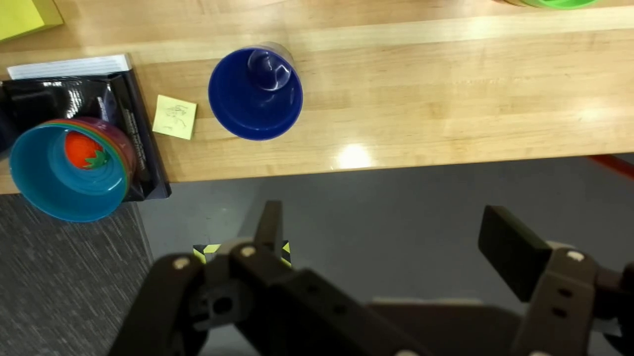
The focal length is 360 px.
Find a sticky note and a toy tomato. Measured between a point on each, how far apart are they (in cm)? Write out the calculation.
Sticky note: pixel (175, 116), depth ≈ 49.3 cm
Toy tomato: pixel (81, 151), depth ≈ 39.4 cm
Gap across the image ≈ 8.3 cm
Depth gap = 49.3 - 39.4 = 9.9 cm
Distance = sqrt(gap across the image^2 + depth gap^2) = sqrt(8.3^2 + 9.9^2) = 12.9 cm
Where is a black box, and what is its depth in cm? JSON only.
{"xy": [49, 94], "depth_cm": 43.1}
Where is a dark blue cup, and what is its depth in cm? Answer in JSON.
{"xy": [255, 94], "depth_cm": 45.5}
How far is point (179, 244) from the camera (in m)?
1.786
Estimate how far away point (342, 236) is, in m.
1.783
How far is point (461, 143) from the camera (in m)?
0.533
